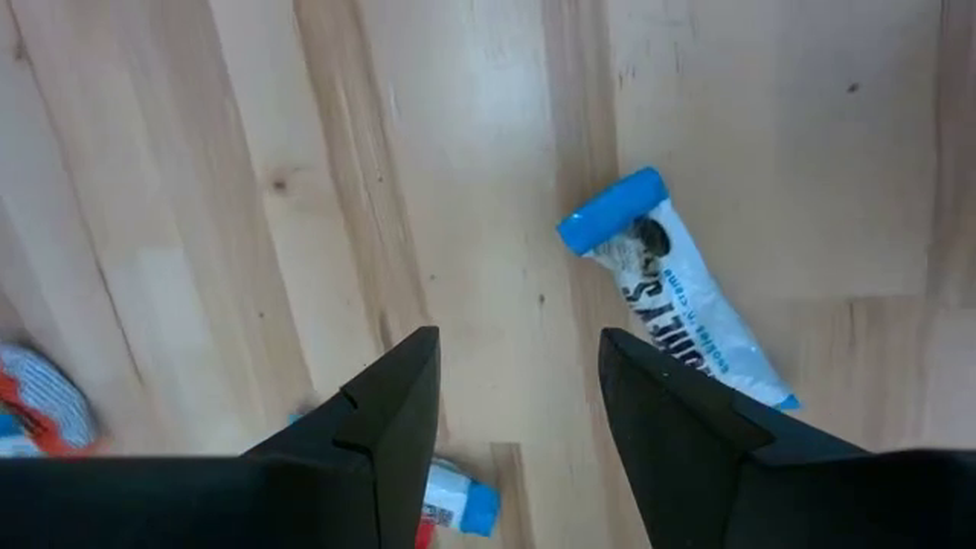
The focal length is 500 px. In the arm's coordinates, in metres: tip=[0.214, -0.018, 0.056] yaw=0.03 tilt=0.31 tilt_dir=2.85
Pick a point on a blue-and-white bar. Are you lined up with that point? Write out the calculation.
Blue-and-white bar: at (680, 298)
Where the gripper would land: (571, 279)
Offset right in the image ≈ 0.034 m
Offset up in the image ≈ 0.001 m
Image right, in the arm's axes = (cos(yaw), sin(yaw)) = (cos(0.03), sin(0.03)) = (1.000, 0.030)
Image up, in the arm's axes = (-sin(yaw), cos(yaw)) = (-0.030, 1.000)
Move = offset right × image right + offset up × image up = 0.034 × (1.000, 0.030) + 0.001 × (-0.030, 1.000) = (0.034, 0.002) m
Target = tip + move = (0.214, -0.018) + (0.034, 0.002) = (0.248, -0.016) m
Distance to move = √(0.034² + 0.002²) = 0.034 m
Lined up (within 0.02 m)? 0.034 ≥ 0.02, so no
